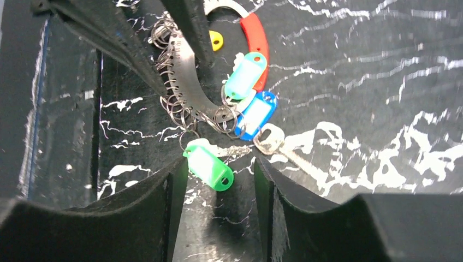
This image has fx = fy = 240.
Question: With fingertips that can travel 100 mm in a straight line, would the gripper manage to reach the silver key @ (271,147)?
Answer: yes

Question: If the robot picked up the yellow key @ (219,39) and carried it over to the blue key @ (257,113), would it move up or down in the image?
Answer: down

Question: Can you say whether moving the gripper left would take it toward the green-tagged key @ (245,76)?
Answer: no

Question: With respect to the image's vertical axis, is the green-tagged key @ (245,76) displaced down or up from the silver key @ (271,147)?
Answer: up

